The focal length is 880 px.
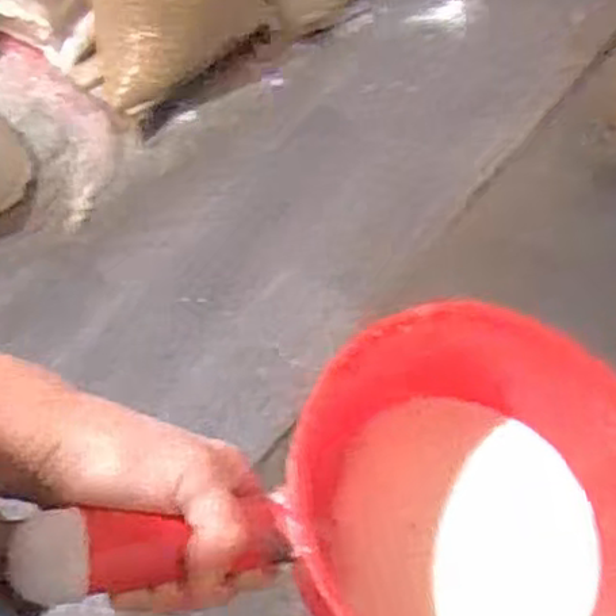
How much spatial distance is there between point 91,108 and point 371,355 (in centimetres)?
133.0

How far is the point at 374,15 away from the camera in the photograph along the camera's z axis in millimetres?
1765

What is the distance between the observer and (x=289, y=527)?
38.8cm

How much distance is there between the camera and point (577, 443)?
0.46m

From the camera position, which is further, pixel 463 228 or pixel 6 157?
pixel 6 157

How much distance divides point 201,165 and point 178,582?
4.271 feet

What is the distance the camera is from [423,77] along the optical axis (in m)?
1.68

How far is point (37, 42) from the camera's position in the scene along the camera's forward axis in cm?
164.3

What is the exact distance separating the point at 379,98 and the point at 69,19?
59.0 centimetres

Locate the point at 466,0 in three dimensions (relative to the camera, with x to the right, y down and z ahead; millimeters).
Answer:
(320, -625, 1756)

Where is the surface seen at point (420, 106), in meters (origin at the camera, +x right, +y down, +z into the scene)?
(0.212, -0.384, 1.651)

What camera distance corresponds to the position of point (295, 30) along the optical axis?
1713 millimetres

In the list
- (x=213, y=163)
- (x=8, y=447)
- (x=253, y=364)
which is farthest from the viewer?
(x=213, y=163)

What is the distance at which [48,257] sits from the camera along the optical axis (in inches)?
61.02

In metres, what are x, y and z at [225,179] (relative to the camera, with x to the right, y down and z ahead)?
(-0.150, -0.235, 1.582)

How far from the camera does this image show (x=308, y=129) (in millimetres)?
1630

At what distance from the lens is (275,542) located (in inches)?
15.26

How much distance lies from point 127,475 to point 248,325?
3.626 feet

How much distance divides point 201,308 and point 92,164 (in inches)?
14.96

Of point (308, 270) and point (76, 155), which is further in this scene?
point (76, 155)

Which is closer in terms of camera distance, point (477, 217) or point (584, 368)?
point (584, 368)

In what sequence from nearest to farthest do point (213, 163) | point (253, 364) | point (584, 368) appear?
1. point (584, 368)
2. point (253, 364)
3. point (213, 163)

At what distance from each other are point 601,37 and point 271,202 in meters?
0.71
